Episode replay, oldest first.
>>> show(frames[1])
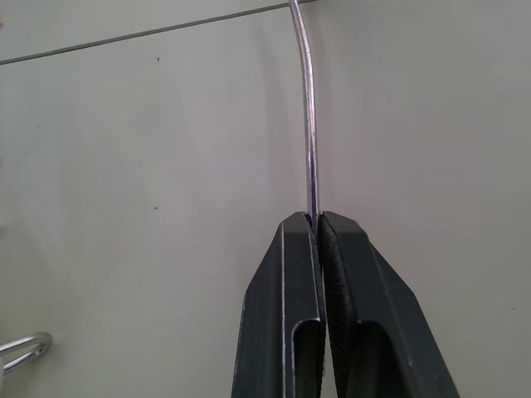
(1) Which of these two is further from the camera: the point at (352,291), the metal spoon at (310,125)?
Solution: The metal spoon at (310,125) is the more distant one.
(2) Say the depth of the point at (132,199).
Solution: The depth is 113 mm.
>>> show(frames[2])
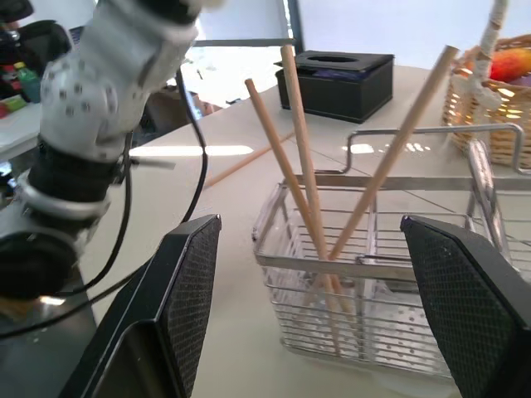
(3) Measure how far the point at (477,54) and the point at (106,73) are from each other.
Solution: Looks like 438 mm.
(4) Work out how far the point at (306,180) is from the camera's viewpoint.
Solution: 237 mm or so.
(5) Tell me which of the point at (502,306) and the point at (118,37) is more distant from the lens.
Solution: the point at (118,37)
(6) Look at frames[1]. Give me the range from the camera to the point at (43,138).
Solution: 128 mm, roughly.
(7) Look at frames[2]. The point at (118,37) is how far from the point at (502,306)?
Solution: Around 235 mm, point to point.
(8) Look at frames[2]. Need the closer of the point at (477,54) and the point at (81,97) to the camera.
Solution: That's the point at (81,97).
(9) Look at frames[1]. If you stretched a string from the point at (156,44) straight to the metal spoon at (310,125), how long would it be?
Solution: About 77 mm, straight-line.
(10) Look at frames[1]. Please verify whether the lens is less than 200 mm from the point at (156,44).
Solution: Yes
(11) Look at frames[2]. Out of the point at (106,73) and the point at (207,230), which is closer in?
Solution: The point at (207,230) is closer.
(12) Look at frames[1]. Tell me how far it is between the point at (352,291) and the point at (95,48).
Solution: Approximately 146 mm.
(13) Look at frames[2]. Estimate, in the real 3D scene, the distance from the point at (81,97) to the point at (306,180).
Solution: Around 160 mm.
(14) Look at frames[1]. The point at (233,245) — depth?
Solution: The point at (233,245) sits about 102 mm away.
